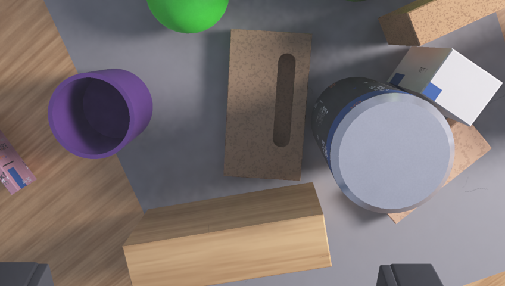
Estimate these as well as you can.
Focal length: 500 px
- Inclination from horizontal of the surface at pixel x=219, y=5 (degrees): 63
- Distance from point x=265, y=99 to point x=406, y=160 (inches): 5
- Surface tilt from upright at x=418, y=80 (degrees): 0
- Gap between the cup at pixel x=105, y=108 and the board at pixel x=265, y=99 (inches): 2
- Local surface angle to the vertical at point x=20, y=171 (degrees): 0
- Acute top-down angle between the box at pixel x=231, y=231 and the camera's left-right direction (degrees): 10
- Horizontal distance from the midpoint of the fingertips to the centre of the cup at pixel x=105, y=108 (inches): 4
